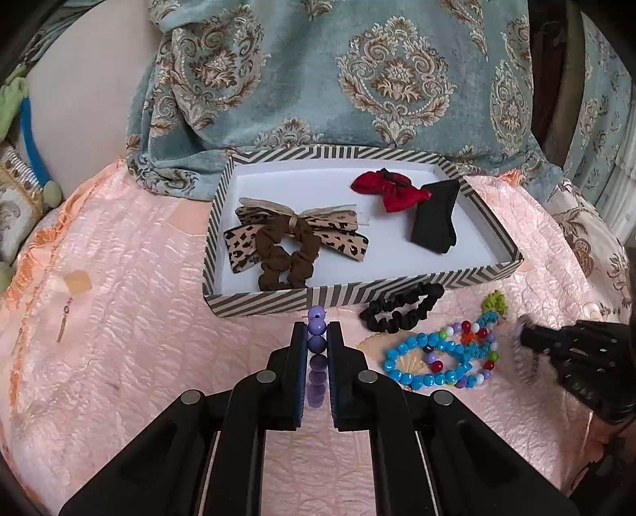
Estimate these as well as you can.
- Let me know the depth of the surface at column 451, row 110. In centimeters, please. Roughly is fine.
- 33 centimeters.
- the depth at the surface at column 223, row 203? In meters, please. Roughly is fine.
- 0.26 meters.
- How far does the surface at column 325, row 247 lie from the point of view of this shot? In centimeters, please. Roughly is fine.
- 25 centimeters.
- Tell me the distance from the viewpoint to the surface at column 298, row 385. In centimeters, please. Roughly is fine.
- 8 centimeters.
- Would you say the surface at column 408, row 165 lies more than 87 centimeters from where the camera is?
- No.
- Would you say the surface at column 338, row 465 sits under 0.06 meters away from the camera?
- No.
